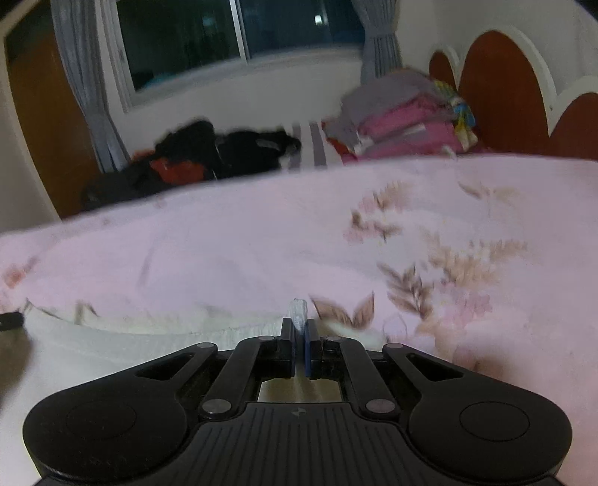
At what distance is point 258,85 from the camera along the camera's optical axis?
4.833ft

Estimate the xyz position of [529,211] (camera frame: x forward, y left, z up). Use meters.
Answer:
(0.239, -0.273, 0.056)

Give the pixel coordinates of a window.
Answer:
(224, 33)

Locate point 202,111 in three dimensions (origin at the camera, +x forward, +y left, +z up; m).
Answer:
(1.543, 0.610, 0.947)

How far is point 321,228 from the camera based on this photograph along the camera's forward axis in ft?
0.89

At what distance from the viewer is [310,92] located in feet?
4.93

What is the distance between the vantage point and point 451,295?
7.31 inches

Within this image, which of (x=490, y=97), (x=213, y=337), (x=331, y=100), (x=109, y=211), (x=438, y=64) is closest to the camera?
(x=213, y=337)

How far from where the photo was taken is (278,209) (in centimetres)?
30.3

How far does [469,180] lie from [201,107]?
1721 mm

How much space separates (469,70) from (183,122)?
67.02 inches

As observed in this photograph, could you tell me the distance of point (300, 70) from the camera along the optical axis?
4.648ft

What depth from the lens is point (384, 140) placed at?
0.99m

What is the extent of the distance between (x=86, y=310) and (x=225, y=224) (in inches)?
7.21

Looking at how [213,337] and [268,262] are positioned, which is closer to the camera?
[213,337]

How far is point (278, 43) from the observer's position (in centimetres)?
133.9

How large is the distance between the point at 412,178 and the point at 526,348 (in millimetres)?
240

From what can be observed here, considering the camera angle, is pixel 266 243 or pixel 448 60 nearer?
pixel 266 243
